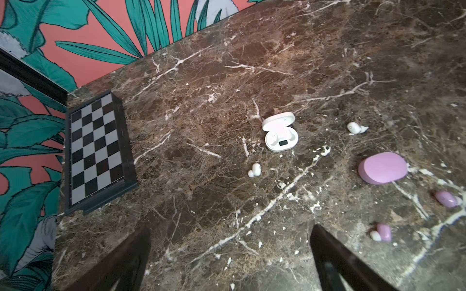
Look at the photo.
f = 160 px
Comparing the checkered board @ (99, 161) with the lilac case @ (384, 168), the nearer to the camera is the lilac case.
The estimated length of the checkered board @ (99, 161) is 0.246 m.
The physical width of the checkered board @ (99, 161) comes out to 0.135 m.
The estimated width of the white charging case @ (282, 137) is 0.054 m.
